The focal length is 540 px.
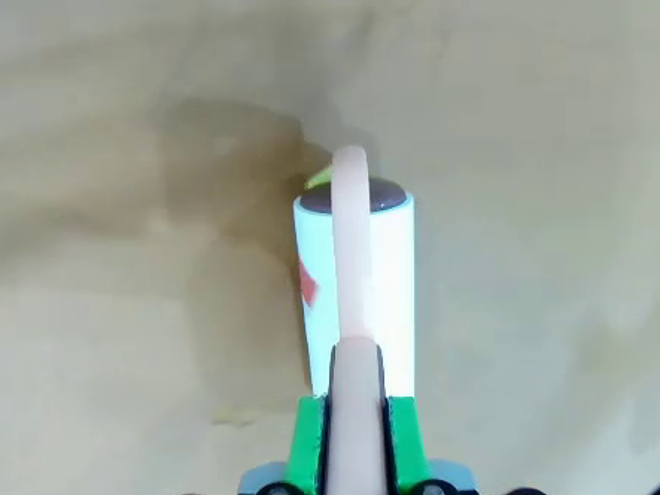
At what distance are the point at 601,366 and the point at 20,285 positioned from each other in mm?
395

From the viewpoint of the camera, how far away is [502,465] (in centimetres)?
35.2

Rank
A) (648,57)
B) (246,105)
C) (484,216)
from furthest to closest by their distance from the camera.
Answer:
(648,57) → (484,216) → (246,105)

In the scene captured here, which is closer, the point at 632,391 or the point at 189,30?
the point at 189,30

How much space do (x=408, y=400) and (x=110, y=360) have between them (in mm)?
122

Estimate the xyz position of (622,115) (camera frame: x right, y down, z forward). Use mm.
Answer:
(188, -88, 309)

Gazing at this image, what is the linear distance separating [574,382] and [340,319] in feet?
0.946

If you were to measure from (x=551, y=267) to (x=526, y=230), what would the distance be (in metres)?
0.039

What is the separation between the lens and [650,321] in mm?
406

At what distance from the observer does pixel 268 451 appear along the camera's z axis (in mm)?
247

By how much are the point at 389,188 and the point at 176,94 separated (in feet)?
0.271

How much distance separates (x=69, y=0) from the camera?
0.154 m

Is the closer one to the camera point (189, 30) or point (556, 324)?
point (189, 30)

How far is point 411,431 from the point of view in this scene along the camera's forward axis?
4.98 inches

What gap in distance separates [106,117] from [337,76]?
0.091 meters

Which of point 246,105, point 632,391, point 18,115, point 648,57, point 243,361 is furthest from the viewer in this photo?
point 632,391

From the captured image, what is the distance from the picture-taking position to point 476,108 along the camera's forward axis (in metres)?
0.249

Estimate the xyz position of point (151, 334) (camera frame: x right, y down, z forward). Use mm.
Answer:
(-71, 34, 203)

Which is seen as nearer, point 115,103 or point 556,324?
point 115,103

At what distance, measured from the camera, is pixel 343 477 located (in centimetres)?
11.2

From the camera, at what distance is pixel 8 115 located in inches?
6.13

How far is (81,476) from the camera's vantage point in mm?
203

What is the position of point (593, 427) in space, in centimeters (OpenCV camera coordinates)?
(22.7, 15.2, 40.9)
